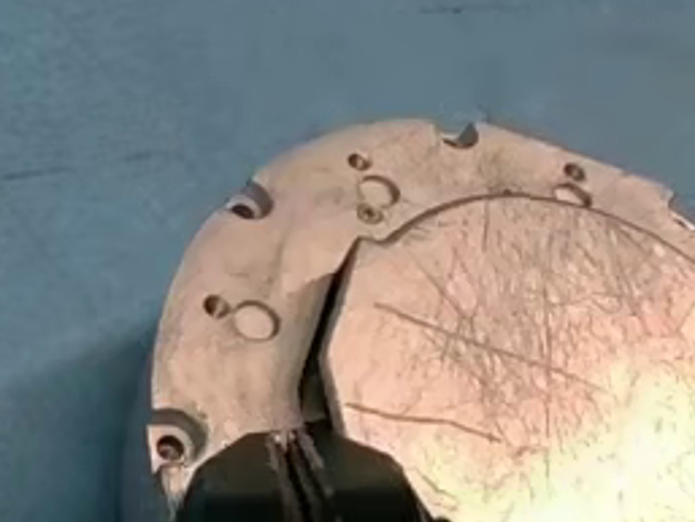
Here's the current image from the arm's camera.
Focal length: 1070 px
1. Which is nearer in depth, the spot at (x=104, y=409) or the spot at (x=163, y=223)?
spot at (x=104, y=409)
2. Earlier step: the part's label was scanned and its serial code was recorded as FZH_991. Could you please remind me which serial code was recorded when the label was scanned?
The recorded serial code was FZH_991.
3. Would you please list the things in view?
A round metal part with holes and a scratched flat face, dark gripper jaws, and a blue surface are in view.
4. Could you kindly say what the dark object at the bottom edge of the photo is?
It appears to be the gripper's jaws.
5. From the camera's point of view, is the spot at (x=463, y=190) or the point seen at (x=550, y=482) farther away?
spot at (x=463, y=190)
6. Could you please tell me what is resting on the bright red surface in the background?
The background surface is blue, not red.
